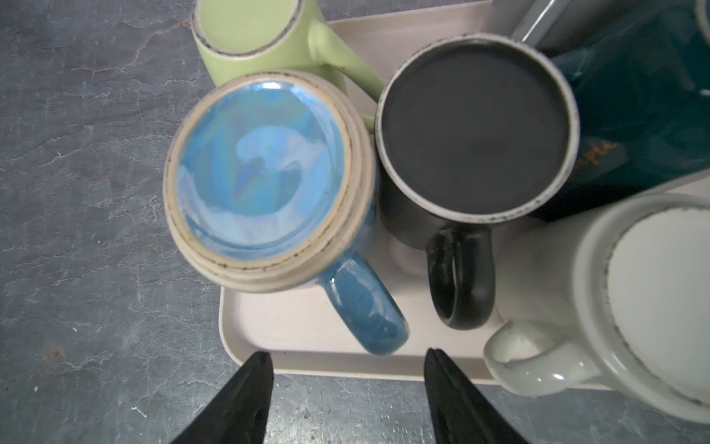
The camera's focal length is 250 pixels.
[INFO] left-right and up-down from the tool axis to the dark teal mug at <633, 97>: 11cm right, 9cm up
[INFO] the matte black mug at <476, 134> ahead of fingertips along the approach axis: 4cm
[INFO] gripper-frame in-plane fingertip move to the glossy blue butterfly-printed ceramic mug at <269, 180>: 3cm left, 6cm up
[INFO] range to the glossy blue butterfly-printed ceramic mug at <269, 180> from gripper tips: 7cm
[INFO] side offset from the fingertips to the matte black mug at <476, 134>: 5cm right
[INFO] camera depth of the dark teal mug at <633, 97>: 10cm
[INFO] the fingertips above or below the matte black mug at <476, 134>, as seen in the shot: below
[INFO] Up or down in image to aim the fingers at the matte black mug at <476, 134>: up
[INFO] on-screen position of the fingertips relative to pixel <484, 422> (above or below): above
